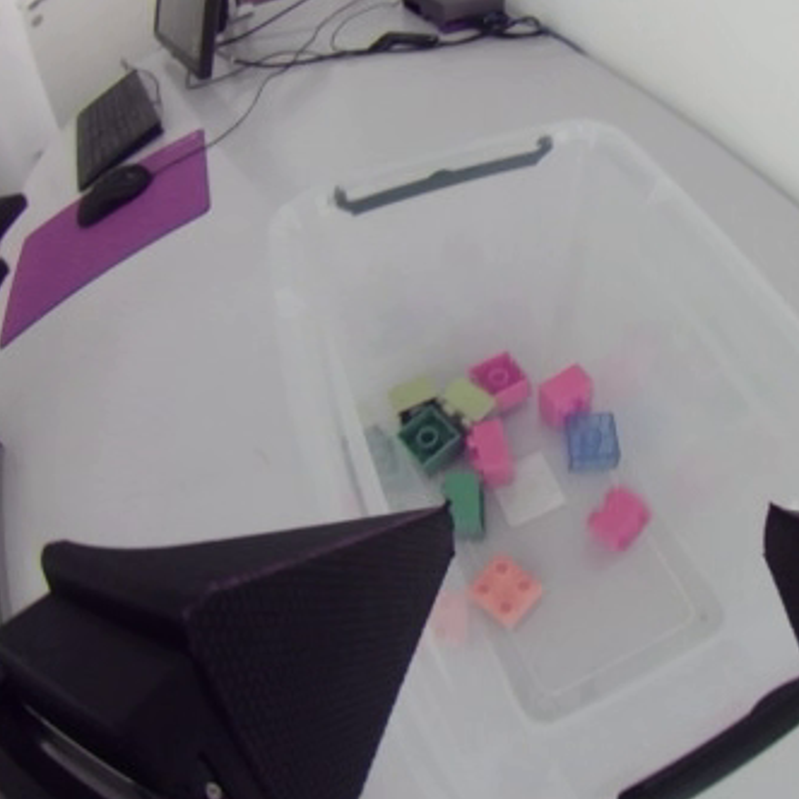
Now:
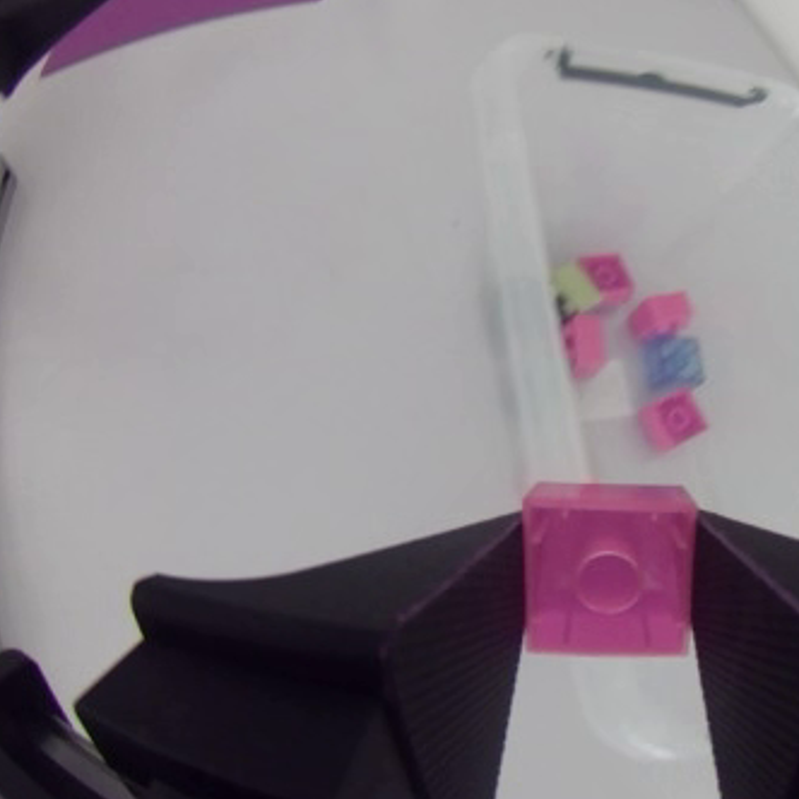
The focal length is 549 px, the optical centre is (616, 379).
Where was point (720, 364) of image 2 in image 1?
[641, 423]
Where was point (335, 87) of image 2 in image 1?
[234, 288]
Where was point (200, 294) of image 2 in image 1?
[163, 504]
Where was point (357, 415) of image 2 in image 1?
hidden
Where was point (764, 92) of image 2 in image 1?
[549, 139]
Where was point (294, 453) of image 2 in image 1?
hidden
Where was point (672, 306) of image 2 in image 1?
[569, 383]
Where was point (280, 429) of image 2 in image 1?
hidden
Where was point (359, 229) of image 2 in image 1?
[277, 409]
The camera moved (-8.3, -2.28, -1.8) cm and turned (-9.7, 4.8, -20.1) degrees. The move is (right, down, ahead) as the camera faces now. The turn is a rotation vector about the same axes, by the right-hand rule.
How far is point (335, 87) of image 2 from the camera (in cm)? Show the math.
In image 1: (234, 288)
Lens distortion: too large to triangulate
Estimated depth ≈ 36.3 cm
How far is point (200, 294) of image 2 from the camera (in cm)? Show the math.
In image 1: (163, 504)
Lens distortion: too large to triangulate
Estimated depth ≈ 27.7 cm
